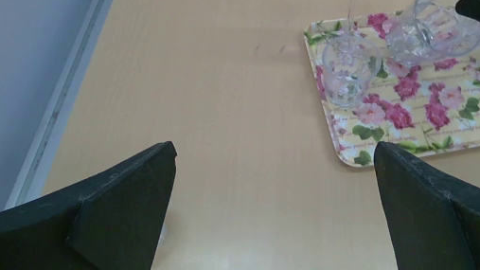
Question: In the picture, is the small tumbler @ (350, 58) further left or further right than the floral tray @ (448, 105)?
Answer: Left.

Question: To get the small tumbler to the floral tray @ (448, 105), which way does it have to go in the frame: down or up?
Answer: Down.

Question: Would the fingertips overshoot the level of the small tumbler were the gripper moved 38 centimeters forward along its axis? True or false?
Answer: True.

